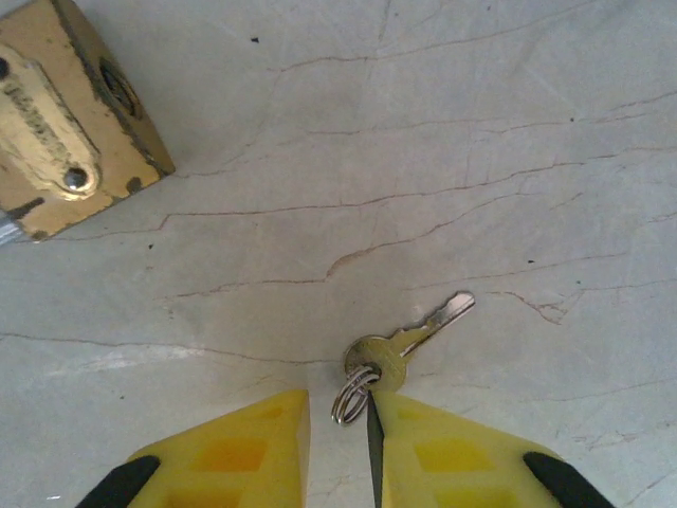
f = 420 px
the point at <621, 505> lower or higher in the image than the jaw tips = lower
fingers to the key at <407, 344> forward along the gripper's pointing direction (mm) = 11
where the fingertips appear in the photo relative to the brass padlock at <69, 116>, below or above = below
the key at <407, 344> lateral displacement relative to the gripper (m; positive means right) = 0.016
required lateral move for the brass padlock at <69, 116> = left
